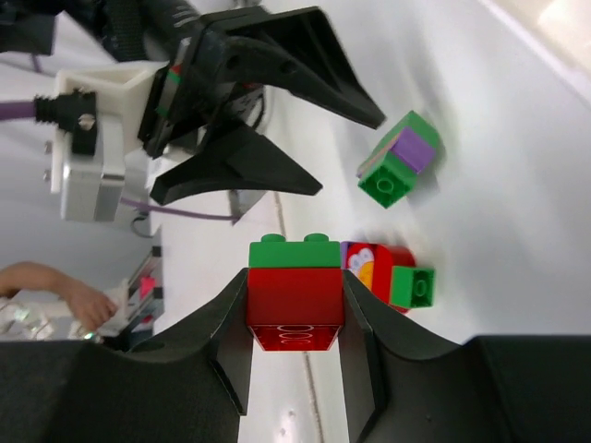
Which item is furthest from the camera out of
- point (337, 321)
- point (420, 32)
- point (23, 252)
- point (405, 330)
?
point (23, 252)

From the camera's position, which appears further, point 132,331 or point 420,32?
point 132,331

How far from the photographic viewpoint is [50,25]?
0.732 feet

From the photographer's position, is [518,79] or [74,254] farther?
[74,254]

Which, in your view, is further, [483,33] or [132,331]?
[132,331]

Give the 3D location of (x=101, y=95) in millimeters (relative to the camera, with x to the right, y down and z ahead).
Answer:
(-90, -59, 162)

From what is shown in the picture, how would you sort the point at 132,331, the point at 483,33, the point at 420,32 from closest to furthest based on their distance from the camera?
the point at 483,33 < the point at 420,32 < the point at 132,331

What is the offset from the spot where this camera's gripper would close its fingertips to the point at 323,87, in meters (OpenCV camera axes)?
(0.014, -0.097, 0.049)

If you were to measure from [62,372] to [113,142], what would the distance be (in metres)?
0.150

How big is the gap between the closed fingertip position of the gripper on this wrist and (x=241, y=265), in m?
0.429

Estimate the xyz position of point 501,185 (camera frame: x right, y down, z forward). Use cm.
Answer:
(14.5, -2.9, 26.2)

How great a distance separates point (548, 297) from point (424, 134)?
149mm

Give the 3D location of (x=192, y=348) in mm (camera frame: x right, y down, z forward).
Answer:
(-22, 24, 71)

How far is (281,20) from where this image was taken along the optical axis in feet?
0.625

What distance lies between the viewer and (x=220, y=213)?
0.651m

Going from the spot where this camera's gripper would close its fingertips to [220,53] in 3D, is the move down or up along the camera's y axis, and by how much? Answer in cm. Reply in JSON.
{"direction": "up", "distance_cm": 9.7}

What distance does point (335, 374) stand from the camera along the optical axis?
383 millimetres

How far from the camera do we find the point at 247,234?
0.561m

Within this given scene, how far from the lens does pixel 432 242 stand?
305 mm

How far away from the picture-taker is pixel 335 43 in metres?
0.220

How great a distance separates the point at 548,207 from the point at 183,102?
9.23 inches

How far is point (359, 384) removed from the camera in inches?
3.51

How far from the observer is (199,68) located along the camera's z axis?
17.0 centimetres

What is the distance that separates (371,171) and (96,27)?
206 mm

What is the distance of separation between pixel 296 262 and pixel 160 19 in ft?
0.542

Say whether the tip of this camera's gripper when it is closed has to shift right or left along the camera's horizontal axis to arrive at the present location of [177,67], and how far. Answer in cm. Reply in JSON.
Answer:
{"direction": "left", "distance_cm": 5.6}

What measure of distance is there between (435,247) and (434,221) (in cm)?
2.2
